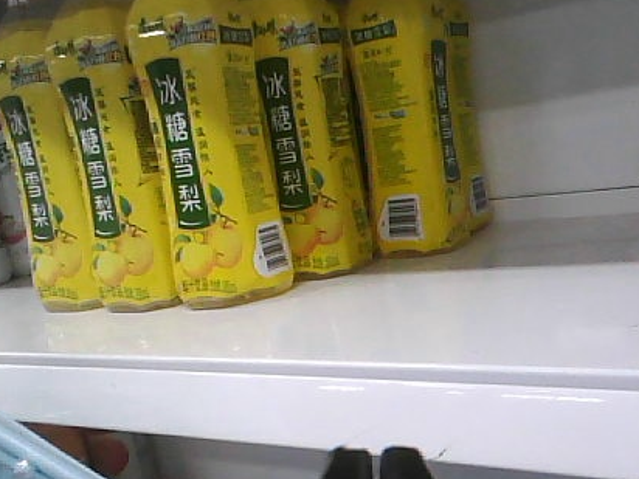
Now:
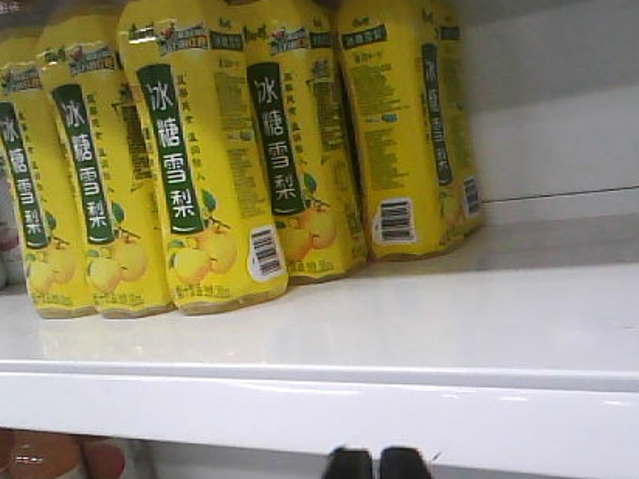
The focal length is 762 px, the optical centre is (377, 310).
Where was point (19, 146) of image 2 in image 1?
[27, 139]
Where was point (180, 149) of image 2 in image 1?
[188, 144]
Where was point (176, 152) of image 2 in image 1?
[184, 147]
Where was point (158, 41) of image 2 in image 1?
[168, 34]
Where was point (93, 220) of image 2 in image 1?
[100, 214]
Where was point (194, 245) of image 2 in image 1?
[201, 240]
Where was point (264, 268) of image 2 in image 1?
[270, 264]
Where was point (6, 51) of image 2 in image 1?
[15, 44]
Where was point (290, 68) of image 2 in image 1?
[299, 64]
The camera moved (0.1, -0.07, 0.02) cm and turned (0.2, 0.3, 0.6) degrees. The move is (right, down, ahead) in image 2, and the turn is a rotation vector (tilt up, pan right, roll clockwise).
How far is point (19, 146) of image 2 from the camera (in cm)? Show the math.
Same point in image 1: (27, 139)
Lens distortion: small
Without the rotation = (27, 139) rotated by (-0.2, -0.3, -0.6) degrees = (21, 145)
Parallax in x = 21 - 19 = 2 px, too small to triangulate
Depth by eye: about 50.0 cm
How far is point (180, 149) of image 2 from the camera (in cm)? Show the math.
Same point in image 1: (188, 144)
Lens distortion: small
Without the rotation = (188, 144) rotated by (-0.2, -0.3, -0.6) degrees = (182, 149)
Parallax in x = 182 - 180 = 2 px, too small to triangulate
Depth by eye: about 44.4 cm
